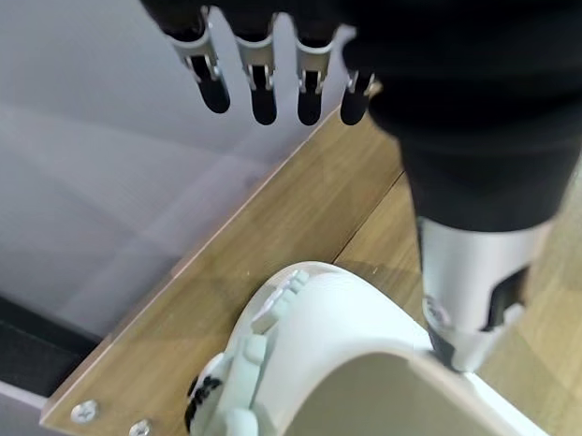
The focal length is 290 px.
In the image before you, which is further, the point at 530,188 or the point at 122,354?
the point at 122,354

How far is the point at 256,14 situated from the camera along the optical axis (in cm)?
8.2

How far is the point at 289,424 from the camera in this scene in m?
0.12

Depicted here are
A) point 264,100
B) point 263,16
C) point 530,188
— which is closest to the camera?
point 530,188

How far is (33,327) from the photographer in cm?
21.5

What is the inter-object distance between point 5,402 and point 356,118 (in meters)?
0.32

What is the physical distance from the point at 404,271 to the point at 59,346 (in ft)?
1.06

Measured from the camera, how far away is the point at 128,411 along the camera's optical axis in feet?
0.71

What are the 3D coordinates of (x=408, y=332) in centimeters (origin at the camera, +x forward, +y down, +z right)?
(13.4, 5.4, 5.6)

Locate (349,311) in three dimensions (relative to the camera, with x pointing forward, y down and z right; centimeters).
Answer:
(15.2, 5.0, 3.1)

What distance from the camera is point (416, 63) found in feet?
0.16

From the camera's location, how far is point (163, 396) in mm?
230

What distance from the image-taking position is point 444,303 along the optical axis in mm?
84

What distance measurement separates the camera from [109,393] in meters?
0.21

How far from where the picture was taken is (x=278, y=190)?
0.865 feet

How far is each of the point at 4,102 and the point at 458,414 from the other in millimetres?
316

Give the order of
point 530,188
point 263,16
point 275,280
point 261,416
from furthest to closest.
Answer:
point 275,280 > point 261,416 > point 263,16 > point 530,188

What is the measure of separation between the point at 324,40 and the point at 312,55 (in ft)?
0.04

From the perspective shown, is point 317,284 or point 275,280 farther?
point 275,280

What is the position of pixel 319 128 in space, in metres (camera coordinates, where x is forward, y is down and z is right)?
(0.284, -0.085, 0.028)

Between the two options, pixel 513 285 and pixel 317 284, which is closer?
pixel 513 285

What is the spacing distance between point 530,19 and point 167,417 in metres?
0.30

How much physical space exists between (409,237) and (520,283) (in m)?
0.28
